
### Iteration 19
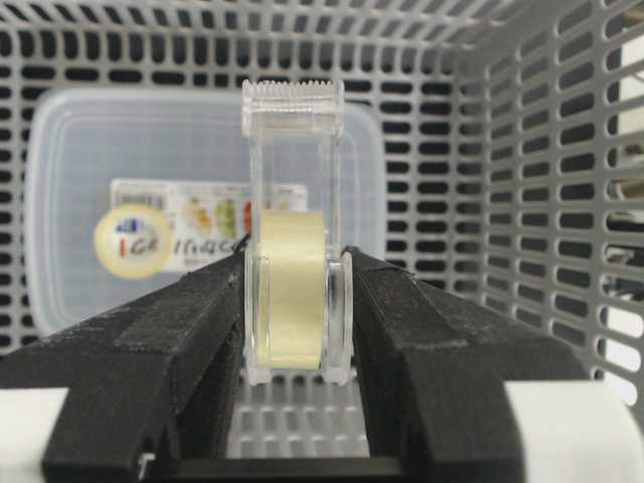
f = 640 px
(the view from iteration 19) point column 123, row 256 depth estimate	37 cm.

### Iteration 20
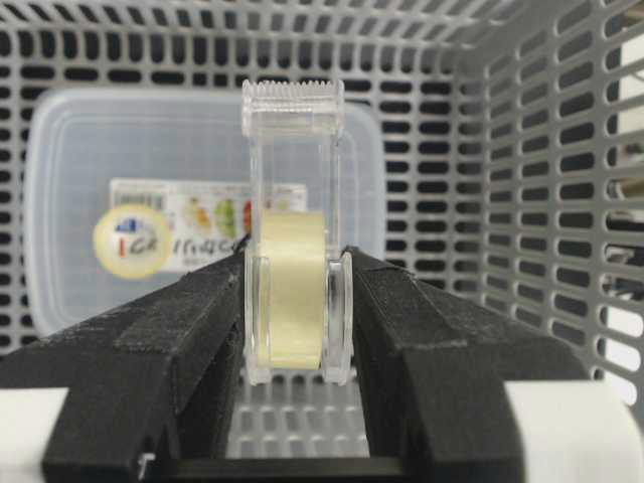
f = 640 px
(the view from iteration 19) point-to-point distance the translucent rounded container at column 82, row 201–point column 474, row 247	27 cm.
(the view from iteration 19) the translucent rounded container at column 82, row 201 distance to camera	37 cm.
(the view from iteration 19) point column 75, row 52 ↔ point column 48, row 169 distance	12 cm.
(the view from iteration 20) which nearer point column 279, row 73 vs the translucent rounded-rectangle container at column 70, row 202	The translucent rounded-rectangle container at column 70, row 202.
